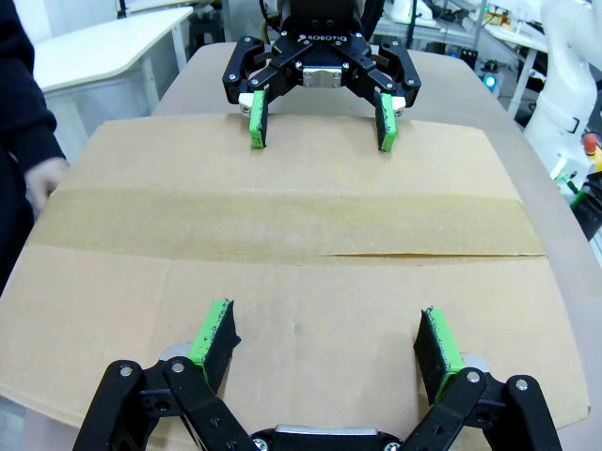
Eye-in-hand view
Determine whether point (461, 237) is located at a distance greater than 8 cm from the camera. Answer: Yep.
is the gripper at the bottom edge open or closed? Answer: Open, fingers wide apart
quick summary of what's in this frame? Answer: Two black grippers with green fingertip pads face each other over a large piece of brown cardboard with tape across it, with a person at the left and a white robot arm at the right.
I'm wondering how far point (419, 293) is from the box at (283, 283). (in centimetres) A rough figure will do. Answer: 6 cm.
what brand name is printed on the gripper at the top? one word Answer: Robotiq
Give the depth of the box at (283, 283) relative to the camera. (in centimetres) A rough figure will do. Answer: 16 cm.
